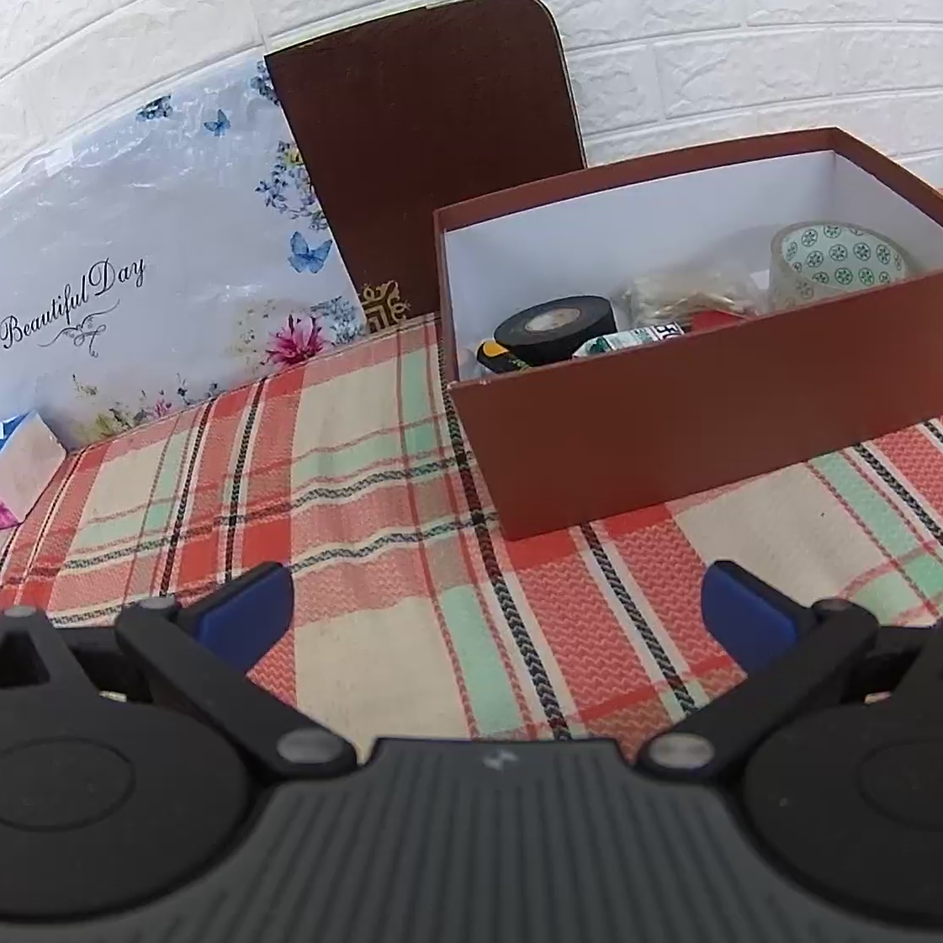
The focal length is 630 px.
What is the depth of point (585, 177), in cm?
37.4
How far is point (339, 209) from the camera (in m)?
0.459
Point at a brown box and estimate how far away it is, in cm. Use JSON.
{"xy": [585, 438], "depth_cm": 27.0}
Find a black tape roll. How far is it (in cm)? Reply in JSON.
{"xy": [547, 331], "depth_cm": 37.7}
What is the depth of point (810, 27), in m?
0.445
